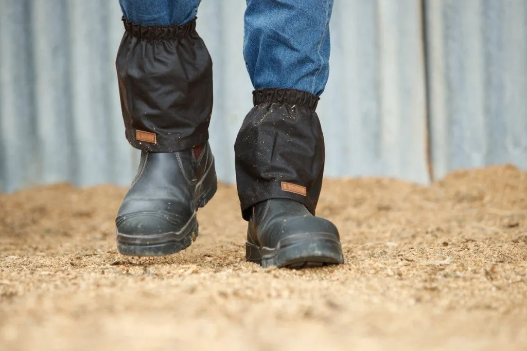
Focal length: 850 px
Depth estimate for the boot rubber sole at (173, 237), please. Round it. 1.2 m
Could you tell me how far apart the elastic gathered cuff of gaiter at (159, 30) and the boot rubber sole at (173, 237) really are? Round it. 0.3 m
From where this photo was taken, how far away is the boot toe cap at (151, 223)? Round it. 1.2 m
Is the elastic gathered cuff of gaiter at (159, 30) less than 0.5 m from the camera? no
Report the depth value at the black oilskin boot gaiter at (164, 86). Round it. 1.3 m
